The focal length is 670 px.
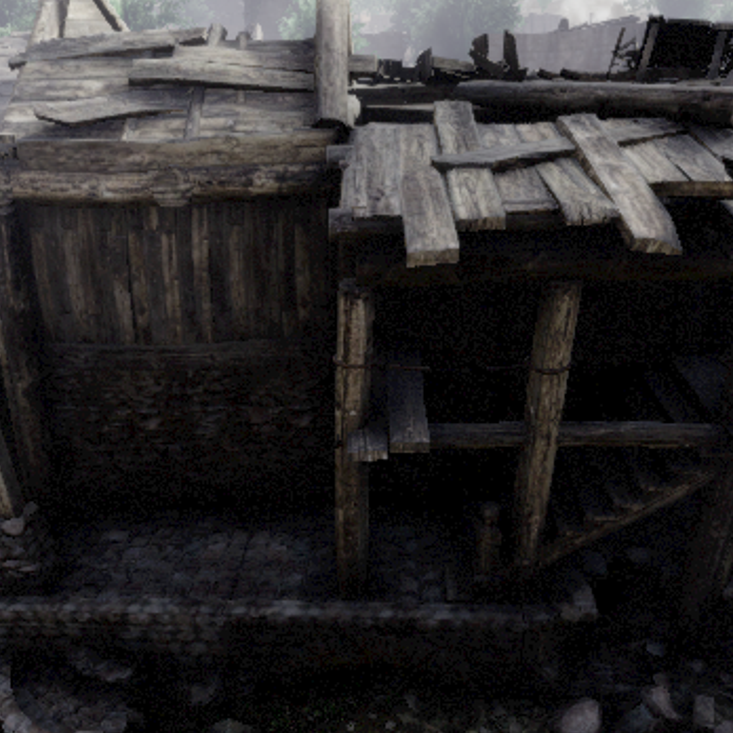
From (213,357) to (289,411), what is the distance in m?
1.47

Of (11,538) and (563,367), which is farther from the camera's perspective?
(11,538)

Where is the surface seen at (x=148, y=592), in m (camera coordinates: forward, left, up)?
(9.45, 3.19, -3.30)

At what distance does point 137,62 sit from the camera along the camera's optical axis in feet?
31.7

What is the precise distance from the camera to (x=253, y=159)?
29.8 ft

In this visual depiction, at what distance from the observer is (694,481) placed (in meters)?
8.43

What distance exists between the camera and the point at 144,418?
10.6 meters

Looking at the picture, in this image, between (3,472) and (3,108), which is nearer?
(3,472)

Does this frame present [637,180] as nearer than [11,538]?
Yes

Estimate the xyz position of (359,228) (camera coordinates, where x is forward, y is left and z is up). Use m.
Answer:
(7.02, 0.10, 1.40)

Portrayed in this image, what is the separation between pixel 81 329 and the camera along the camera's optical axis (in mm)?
10043

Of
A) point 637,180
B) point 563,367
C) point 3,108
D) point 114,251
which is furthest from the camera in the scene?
point 3,108

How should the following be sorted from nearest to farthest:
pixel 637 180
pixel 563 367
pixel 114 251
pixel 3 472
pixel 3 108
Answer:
pixel 637 180 → pixel 563 367 → pixel 3 472 → pixel 114 251 → pixel 3 108

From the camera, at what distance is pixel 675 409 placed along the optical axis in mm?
9138

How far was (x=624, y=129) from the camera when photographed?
8537mm

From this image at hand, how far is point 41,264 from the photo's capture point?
9.68 meters

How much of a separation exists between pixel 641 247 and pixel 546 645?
547 cm

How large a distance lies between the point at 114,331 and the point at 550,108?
7258 millimetres

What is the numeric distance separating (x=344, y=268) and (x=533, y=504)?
4.08m

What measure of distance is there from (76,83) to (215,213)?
2.95 meters

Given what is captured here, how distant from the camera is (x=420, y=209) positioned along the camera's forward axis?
6.94 m

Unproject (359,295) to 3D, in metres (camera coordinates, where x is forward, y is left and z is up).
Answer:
(7.50, 0.11, 0.76)

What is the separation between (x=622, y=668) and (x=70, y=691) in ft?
25.3
